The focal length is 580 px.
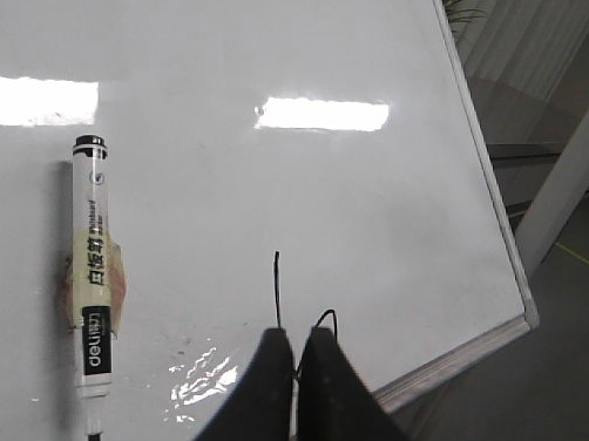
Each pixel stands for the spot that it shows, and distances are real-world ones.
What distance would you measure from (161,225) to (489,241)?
0.387 metres

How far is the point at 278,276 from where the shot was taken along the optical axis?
358 millimetres

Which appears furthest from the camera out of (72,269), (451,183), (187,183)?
(451,183)

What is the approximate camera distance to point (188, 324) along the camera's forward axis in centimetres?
30.4

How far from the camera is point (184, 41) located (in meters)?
0.354

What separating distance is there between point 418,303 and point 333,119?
160mm

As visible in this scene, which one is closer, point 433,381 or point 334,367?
point 334,367

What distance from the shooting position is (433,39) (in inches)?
24.22

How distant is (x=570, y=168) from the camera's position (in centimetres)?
61.2

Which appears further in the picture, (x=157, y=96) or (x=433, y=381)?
(x=433, y=381)

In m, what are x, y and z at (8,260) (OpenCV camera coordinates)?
(-0.121, 0.017, 0.249)

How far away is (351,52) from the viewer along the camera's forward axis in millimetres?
487

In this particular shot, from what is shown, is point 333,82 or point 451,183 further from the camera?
point 451,183

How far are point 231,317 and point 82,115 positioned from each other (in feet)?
0.435

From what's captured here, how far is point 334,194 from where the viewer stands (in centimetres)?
41.9

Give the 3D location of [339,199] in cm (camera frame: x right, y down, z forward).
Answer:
(3.3, -1.5, 42.1)

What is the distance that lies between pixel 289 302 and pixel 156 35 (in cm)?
17.8

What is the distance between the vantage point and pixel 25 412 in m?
0.240

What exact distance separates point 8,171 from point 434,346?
33.5cm

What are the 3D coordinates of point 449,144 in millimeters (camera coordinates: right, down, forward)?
(155, -76, 576)

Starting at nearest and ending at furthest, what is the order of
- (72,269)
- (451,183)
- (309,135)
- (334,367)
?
(334,367), (72,269), (309,135), (451,183)

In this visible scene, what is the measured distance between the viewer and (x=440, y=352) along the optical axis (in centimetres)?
46.6

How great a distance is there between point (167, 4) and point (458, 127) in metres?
0.353
